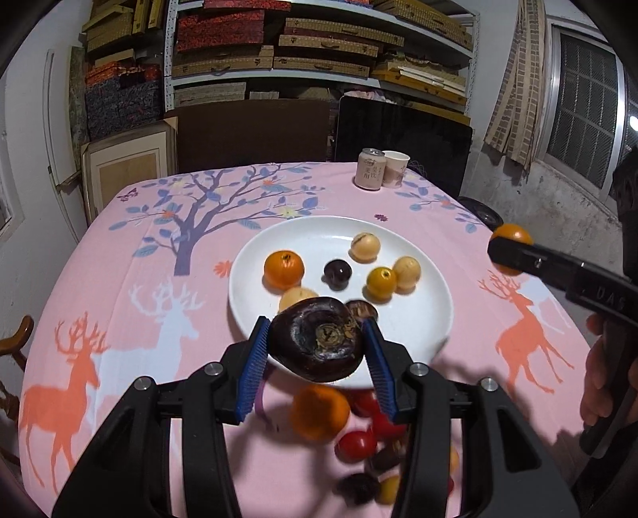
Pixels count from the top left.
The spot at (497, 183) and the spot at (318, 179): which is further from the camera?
The spot at (497, 183)
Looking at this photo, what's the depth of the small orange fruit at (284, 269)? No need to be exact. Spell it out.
Twenty-six centimetres
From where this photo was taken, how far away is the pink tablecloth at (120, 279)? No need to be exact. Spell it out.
Twenty-six centimetres
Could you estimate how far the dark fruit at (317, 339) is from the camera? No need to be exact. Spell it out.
Eleven centimetres
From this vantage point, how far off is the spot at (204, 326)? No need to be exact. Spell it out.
Twenty-four centimetres
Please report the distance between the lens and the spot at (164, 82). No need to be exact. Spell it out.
Eighty-four centimetres
